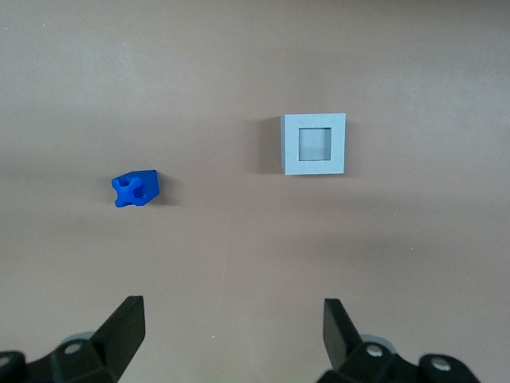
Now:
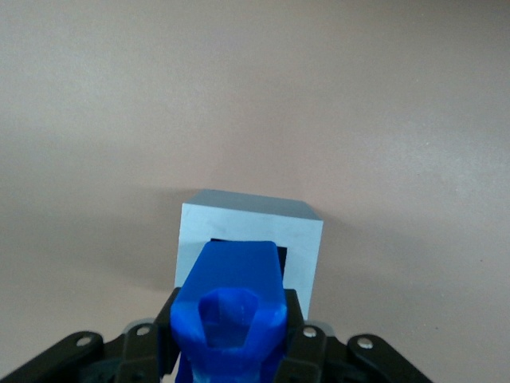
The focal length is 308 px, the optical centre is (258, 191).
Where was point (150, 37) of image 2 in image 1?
[243, 40]
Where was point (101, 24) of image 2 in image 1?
[219, 37]
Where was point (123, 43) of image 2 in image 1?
[230, 45]
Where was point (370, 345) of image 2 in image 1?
on the gripper
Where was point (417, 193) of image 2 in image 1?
[388, 99]
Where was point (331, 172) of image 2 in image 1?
[343, 95]
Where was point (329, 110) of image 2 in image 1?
[337, 62]
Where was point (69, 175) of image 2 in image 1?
[211, 117]
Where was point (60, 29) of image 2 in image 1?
[199, 43]
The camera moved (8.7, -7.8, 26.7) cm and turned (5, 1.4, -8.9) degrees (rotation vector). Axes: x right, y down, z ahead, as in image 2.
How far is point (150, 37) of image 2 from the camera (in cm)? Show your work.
Match in image 1: (243, 40)
Lens distortion: small
Corrected for the turn = (243, 40) rotated by (-5, -1.4, 8.9) degrees = (257, 71)
Disparity in x = 257 - 150 = 107 px
Pixels from centre = 257 - 258 = -1 px
Depth = (focal length * move right - pixels from centre * move ahead) / disparity = (308 * 8.7 - (-1) * 26.7) / 107 = (2679.6 - (-26.7)) / 107 = 2706.3 / 107 = 25.3 cm
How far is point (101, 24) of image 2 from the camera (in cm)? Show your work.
Match in image 1: (219, 37)
Lens distortion: small
Corrected for the turn = (219, 37) rotated by (-5, -1.4, 8.9) degrees = (234, 64)
Disparity in x = 234 - 101 = 133 px
Pixels from centre = 234 - 258 = -24 px
Depth = (focal length * move right - pixels from centre * move ahead) / disparity = (308 * 8.7 - (-24) * 26.7) / 133 = (2679.6 - (-640.8)) / 133 = 3320.4 / 133 = 25.0 cm
